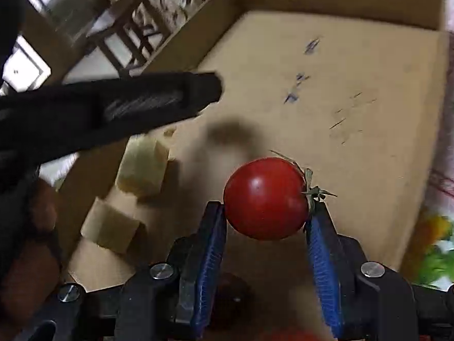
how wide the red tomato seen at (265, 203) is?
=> 30 millimetres.
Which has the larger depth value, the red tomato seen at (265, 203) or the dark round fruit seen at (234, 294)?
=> The dark round fruit.
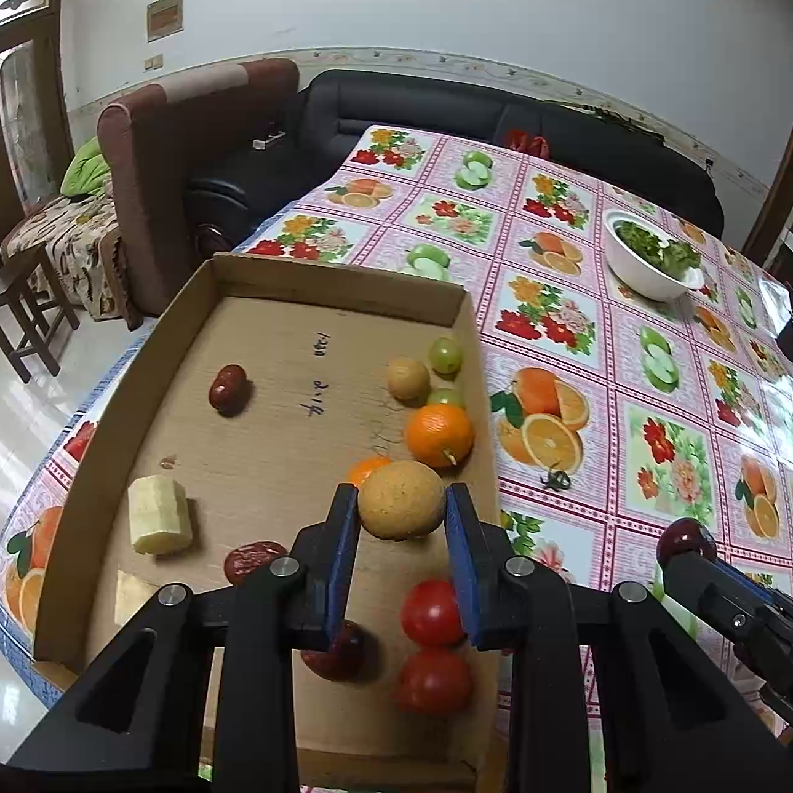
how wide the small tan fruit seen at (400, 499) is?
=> 26 millimetres.
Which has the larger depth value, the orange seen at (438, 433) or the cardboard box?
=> The cardboard box.
